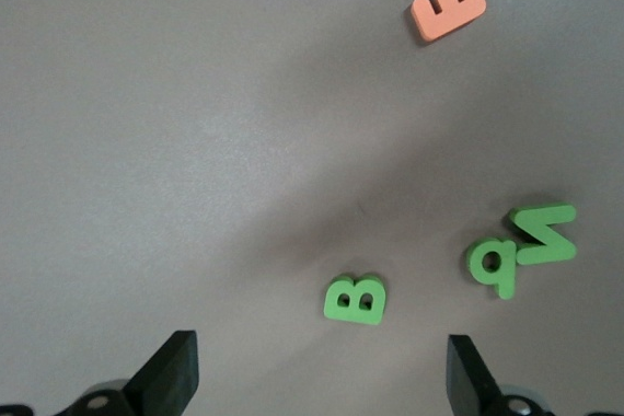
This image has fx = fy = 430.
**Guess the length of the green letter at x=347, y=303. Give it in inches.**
1.2 inches

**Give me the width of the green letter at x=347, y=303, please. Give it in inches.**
0.9 inches

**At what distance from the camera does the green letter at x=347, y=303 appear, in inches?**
9.0 inches

